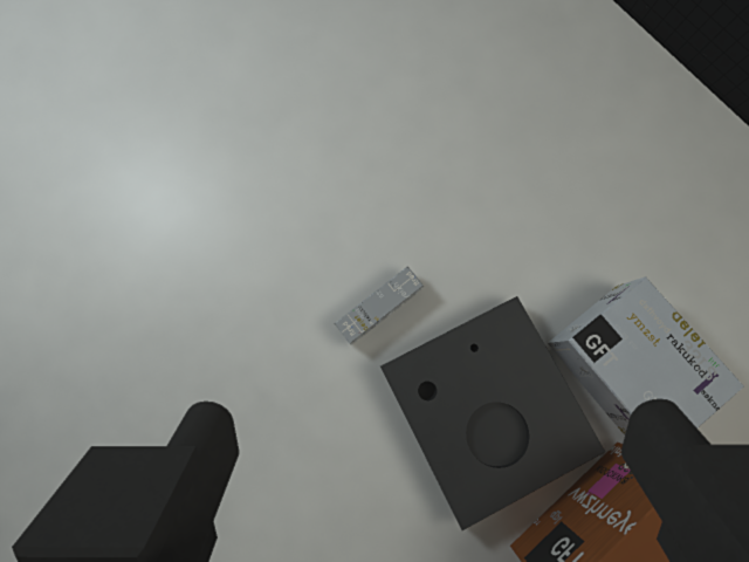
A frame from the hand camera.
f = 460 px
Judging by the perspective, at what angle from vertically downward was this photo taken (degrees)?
10
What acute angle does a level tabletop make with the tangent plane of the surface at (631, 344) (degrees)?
0
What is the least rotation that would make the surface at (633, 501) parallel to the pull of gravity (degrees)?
0
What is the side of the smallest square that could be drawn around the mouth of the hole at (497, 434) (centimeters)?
4
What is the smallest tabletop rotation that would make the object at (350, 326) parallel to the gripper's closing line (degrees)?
38
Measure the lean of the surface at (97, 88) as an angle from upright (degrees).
90
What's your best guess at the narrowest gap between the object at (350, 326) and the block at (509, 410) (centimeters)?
2
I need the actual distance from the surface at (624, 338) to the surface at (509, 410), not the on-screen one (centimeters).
8
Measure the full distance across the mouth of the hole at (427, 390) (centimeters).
1
